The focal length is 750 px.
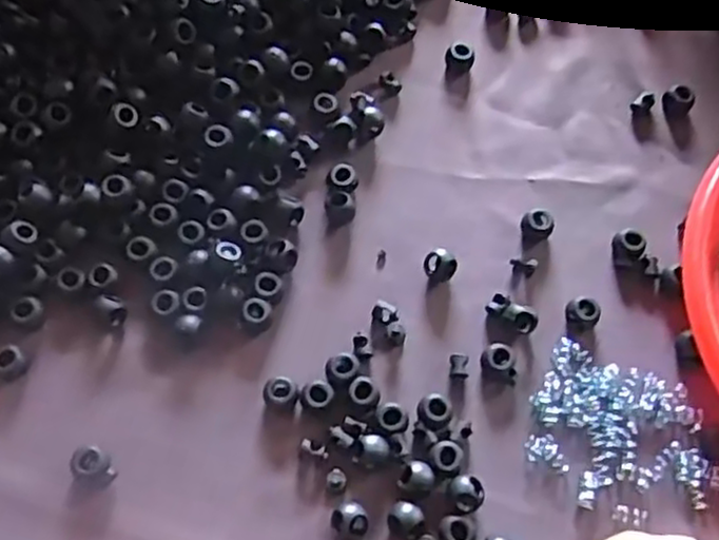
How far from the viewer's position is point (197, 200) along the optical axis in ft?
1.165

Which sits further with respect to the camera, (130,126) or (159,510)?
(130,126)

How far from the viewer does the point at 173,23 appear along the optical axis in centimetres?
36.0

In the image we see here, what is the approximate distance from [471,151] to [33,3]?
226mm

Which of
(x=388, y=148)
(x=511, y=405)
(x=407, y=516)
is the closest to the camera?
(x=407, y=516)

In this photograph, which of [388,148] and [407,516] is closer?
[407,516]

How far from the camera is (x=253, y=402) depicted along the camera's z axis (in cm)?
33.4

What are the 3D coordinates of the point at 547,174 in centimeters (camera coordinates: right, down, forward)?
(9.6, -4.9, 38.3)

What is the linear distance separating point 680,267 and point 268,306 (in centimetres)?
19.3

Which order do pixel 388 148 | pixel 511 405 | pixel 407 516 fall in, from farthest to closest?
pixel 388 148 > pixel 511 405 > pixel 407 516

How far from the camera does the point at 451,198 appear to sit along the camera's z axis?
37.5cm

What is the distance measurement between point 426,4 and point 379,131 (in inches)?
3.46

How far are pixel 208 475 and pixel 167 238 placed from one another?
0.356 feet

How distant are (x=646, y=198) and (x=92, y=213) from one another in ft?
0.885

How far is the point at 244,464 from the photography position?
12.73 inches

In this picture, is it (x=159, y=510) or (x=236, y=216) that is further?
(x=236, y=216)

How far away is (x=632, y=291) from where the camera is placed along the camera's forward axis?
36.1 centimetres

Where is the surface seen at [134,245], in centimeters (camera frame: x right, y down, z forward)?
(-10.4, -1.1, 34.6)

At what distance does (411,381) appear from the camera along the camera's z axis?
0.341m

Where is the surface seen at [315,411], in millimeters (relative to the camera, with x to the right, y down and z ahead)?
(-19, 63, 333)

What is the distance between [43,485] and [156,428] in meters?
0.051

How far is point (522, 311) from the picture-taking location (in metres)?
0.344

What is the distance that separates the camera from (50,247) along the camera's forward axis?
343mm
